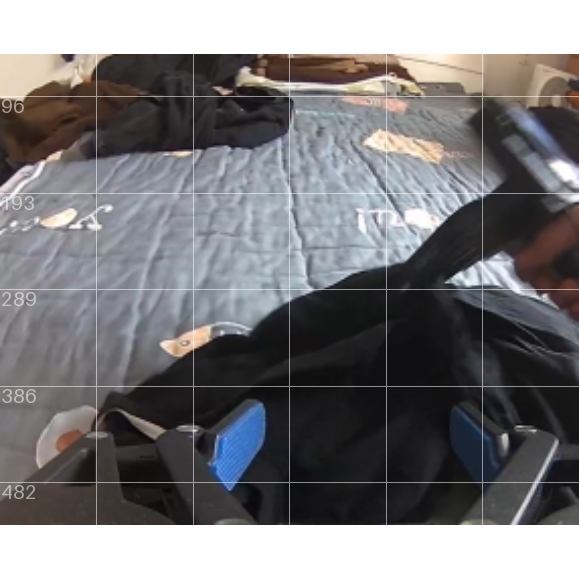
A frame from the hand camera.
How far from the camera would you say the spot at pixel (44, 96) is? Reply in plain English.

The z-distance from the camera to the spot at pixel (44, 96) is 1.04 m.

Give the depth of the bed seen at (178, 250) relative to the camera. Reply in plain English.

From the viewpoint of this photo, the bed seen at (178, 250) is 0.52 m away.

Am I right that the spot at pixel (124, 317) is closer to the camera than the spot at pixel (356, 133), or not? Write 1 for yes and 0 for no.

1

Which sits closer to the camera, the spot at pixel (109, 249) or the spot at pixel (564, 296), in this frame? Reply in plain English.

Of the spot at pixel (109, 249) and the spot at pixel (564, 296), the one in front from the camera's view is the spot at pixel (564, 296).

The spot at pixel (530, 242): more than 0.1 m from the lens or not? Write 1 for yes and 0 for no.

1

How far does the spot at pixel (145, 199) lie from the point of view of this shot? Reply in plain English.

By my estimate, the spot at pixel (145, 199) is 0.64 m from the camera.

